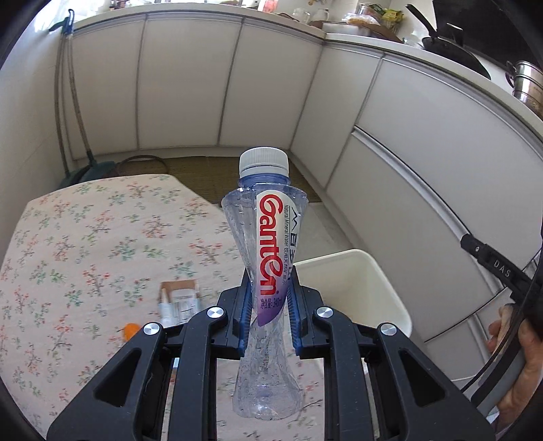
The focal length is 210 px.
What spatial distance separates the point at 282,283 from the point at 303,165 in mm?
1021

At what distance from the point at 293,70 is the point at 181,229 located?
886mm

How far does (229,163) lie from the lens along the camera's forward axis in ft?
3.360

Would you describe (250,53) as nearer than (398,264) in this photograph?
No

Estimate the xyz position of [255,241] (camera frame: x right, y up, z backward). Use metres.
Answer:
(-0.007, -0.009, -0.095)

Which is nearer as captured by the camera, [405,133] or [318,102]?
[405,133]

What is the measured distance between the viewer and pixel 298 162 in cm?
111.8

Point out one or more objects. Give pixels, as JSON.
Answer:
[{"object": "clear Ganten water bottle", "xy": [268, 258]}, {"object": "floral-clothed table", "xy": [85, 237]}]

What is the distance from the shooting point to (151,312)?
234 mm

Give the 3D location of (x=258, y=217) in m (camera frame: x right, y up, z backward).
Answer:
(-0.006, 0.002, -0.096)

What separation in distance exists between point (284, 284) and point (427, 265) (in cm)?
58.6

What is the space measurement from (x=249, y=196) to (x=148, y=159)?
1.035 metres

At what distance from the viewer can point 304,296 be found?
0.088m

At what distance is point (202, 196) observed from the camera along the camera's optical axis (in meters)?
0.814

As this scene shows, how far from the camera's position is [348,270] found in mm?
438

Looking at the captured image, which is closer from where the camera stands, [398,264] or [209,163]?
[398,264]

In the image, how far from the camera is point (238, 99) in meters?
0.826

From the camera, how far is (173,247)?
321 millimetres
